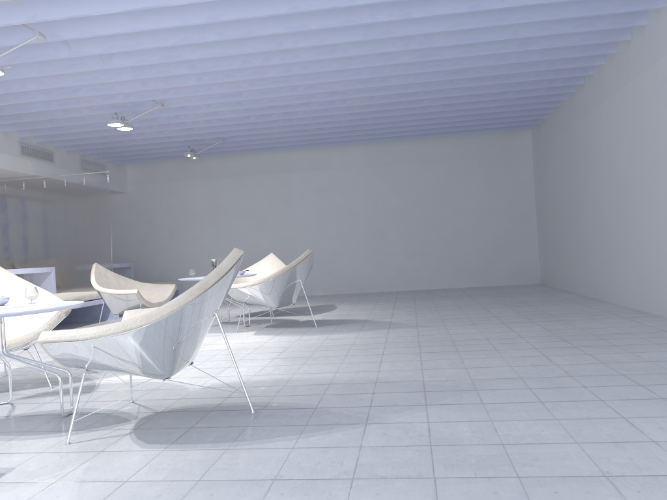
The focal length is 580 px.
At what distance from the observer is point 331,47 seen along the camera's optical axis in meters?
5.17

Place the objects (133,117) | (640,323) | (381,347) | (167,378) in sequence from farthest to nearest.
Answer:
(133,117) → (640,323) → (381,347) → (167,378)

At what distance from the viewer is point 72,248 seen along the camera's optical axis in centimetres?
773

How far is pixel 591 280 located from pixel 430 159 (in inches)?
146

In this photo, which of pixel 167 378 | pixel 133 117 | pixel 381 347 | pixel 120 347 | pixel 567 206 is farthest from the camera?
pixel 567 206

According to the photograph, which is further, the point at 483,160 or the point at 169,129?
the point at 483,160

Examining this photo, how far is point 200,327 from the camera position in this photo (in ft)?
8.30

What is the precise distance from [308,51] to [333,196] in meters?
4.75

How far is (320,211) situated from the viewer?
9.90m

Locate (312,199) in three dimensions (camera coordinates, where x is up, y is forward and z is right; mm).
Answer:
(866, 9909, -363)

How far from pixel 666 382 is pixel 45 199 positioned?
755 centimetres

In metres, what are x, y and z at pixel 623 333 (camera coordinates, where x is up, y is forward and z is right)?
(-0.60, 4.17, 2.09)

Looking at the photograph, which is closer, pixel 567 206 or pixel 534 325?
pixel 534 325

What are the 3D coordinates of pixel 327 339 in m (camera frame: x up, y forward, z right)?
(-0.73, 4.74, -0.05)

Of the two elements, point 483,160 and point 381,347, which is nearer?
point 381,347

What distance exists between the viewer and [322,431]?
7.55 ft

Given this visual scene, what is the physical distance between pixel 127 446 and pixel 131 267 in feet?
26.4

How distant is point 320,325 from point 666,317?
304cm

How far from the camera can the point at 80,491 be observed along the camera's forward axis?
183cm

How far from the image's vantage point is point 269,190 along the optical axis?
394 inches

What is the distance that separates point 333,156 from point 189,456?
8.13m

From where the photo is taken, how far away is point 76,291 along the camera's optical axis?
7.69 m

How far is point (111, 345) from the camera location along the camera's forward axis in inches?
88.8
